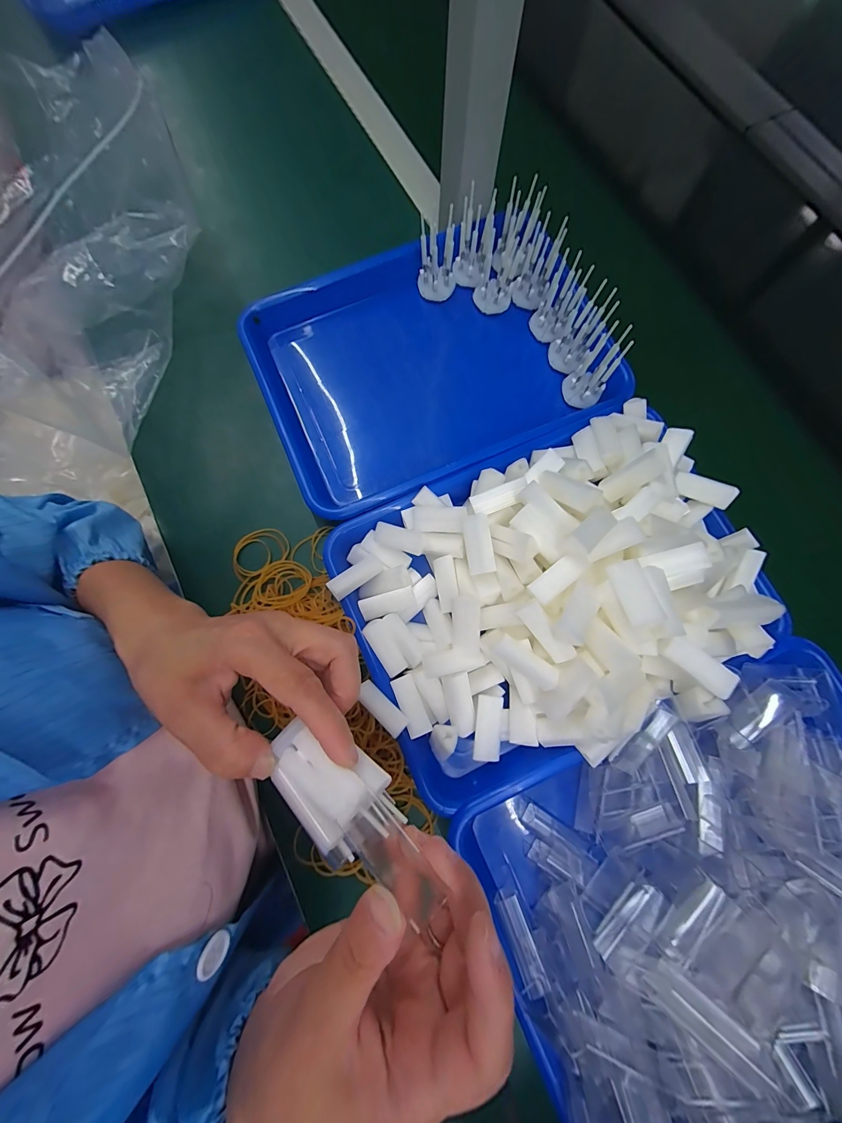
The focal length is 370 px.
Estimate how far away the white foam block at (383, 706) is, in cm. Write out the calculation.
Endpoints: (360, 685), (403, 731)
True span ≈ 4.8 cm
Span in the image = sqrt((403 - 360)^2 + (731 - 685)^2) = 63 px
Distance from the camera = focal length * true span / span in the image = 370 * 4.8 / 63 = 28.2 cm
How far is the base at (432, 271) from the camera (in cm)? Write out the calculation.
Endpoints: (449, 224), (444, 301)
True span ≈ 7.7 cm
Span in the image = sqrt((449 - 444)^2 + (301 - 224)^2) = 77 px
Distance from the camera = focal length * true span / span in the image = 370 * 7.7 / 77 = 37.0 cm
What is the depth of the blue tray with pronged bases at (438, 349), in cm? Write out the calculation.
Endpoints: (283, 446), (617, 299)
True span ≈ 35.2 cm
Span in the image = sqrt((617 - 283)^2 + (446 - 299)^2) = 365 px
Distance from the camera = focal length * true span / span in the image = 370 * 35.2 / 365 = 35.7 cm
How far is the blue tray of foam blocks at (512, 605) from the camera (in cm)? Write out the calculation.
Endpoints: (382, 692), (746, 533)
True span ≈ 31.2 cm
Span in the image = sqrt((746 - 382)^2 + (692 - 533)^2) = 397 px
Distance from the camera = focal length * true span / span in the image = 370 * 31.2 / 397 = 29.1 cm
